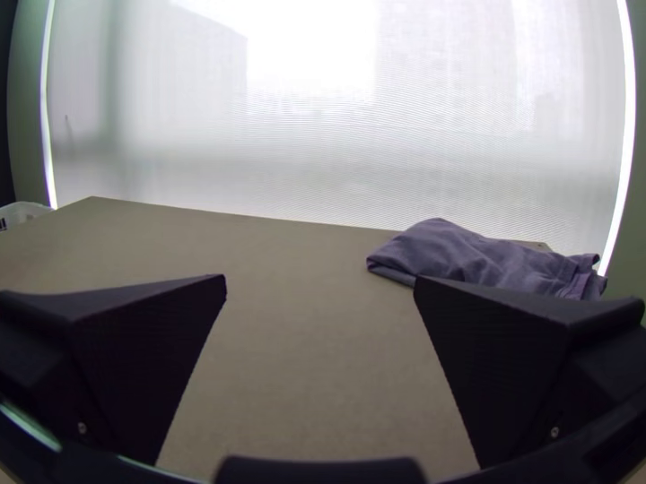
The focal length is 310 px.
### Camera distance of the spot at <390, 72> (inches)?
19.9

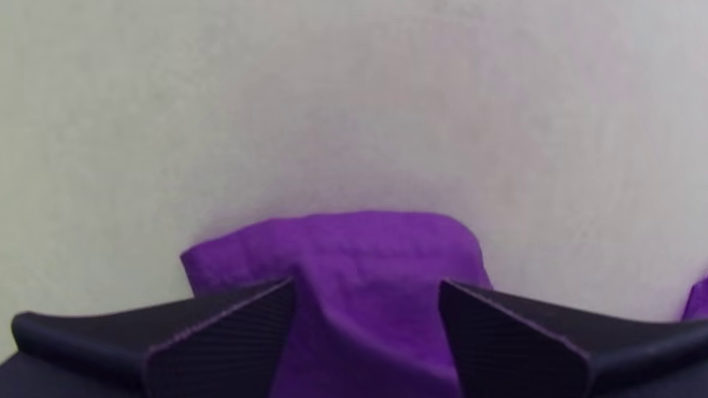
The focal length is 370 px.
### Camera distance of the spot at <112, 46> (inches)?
5.4

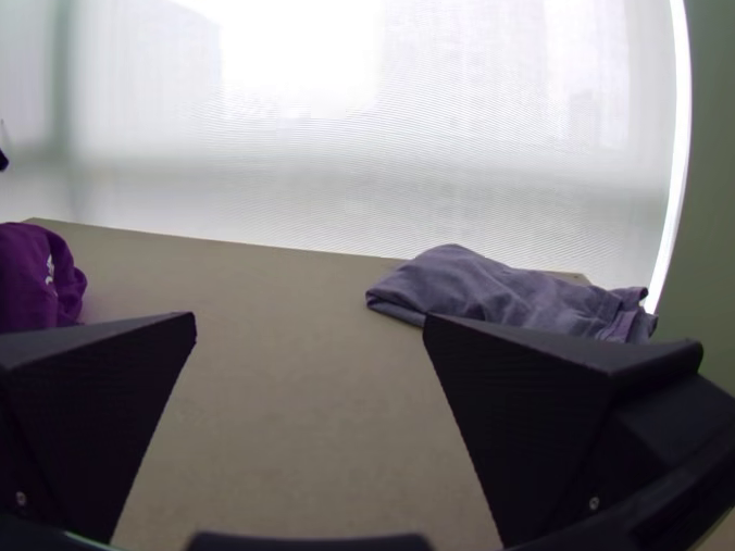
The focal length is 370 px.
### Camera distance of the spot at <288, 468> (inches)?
8.5

